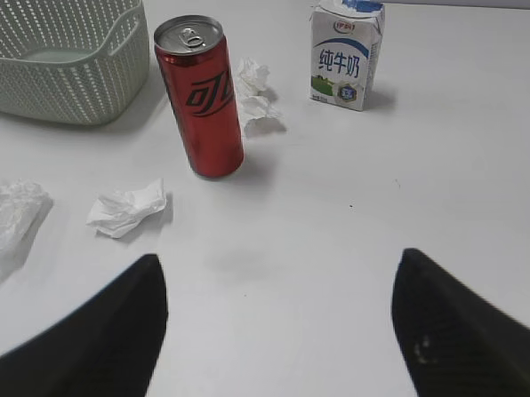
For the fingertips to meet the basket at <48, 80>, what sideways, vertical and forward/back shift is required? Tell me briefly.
8.6 inches to the left, 0.0 inches up and 13.2 inches forward to get there.
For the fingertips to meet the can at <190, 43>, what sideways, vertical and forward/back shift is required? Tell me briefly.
2.5 inches to the left, 1.6 inches up and 9.9 inches forward to get there.
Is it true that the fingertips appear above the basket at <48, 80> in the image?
No.
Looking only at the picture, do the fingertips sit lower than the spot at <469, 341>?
No.
